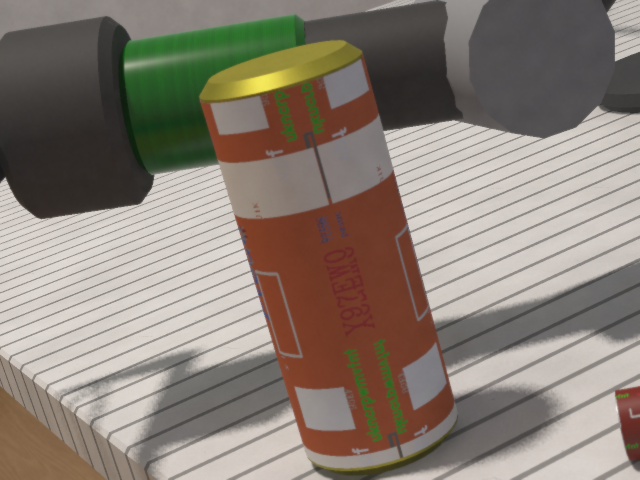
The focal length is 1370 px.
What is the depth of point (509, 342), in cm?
52.0
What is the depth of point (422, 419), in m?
0.439
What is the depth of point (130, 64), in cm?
49.1
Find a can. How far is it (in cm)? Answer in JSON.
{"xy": [331, 256], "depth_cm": 41.9}
